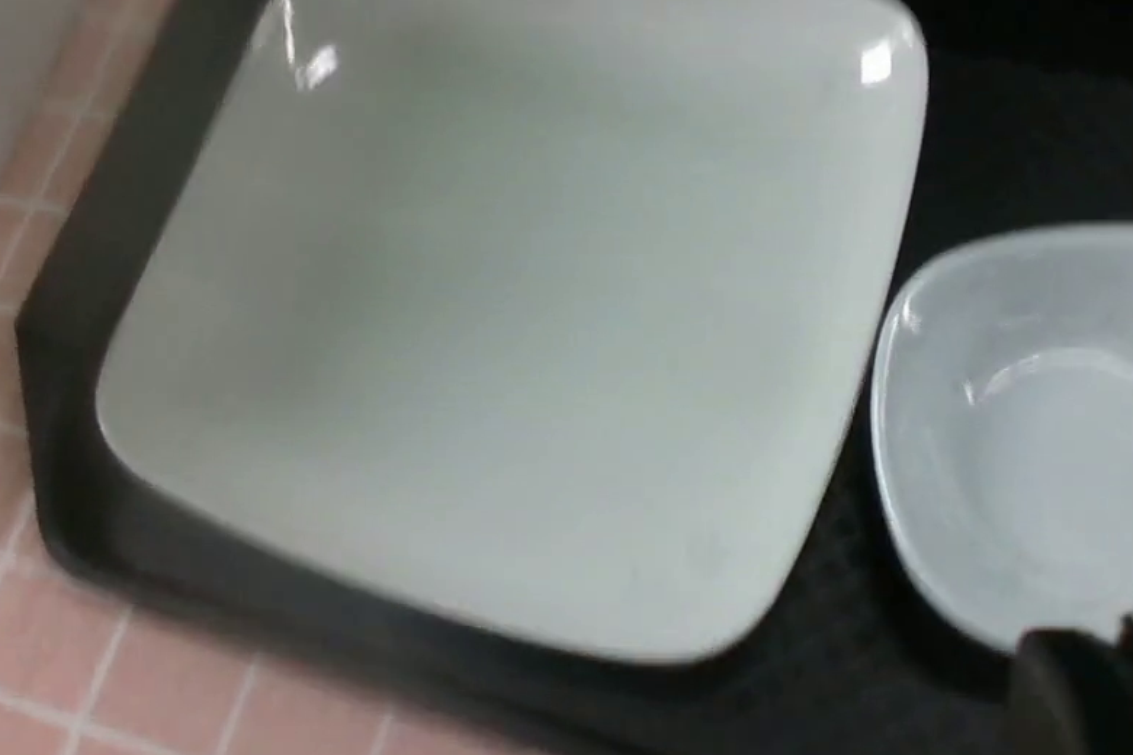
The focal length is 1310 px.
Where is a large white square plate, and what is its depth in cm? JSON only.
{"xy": [490, 353], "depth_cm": 44.9}
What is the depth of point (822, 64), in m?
0.461
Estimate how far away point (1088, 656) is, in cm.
10.0
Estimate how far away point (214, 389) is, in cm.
44.9
